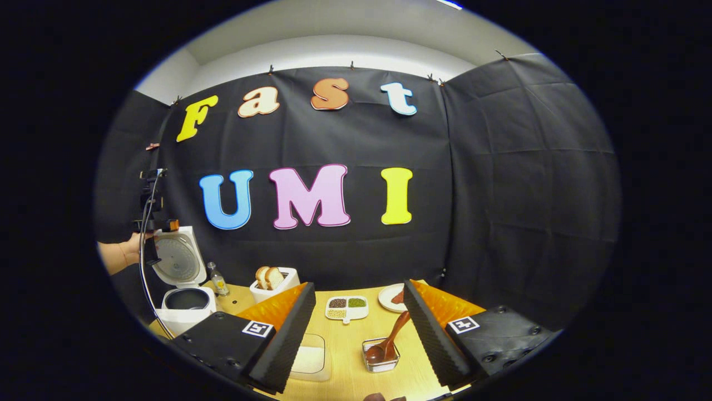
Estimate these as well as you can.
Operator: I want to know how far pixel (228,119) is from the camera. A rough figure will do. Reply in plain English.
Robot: Depth: 66 cm.
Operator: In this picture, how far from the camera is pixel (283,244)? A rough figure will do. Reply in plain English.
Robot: It's about 80 cm away.
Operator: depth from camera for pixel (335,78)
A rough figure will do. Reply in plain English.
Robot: I'd estimate 78 cm.
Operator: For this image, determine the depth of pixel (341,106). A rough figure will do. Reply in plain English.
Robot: Around 79 cm.
